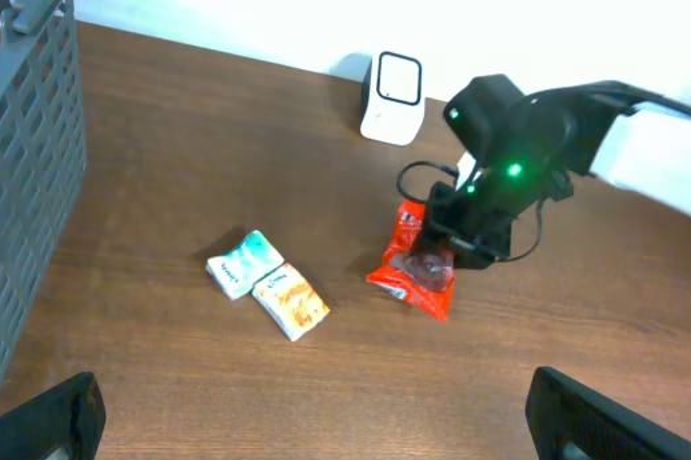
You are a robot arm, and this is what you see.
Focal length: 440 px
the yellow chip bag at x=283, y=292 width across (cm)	5.4
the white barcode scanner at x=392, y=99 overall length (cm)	13.6
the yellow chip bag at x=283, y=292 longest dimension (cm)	7.6
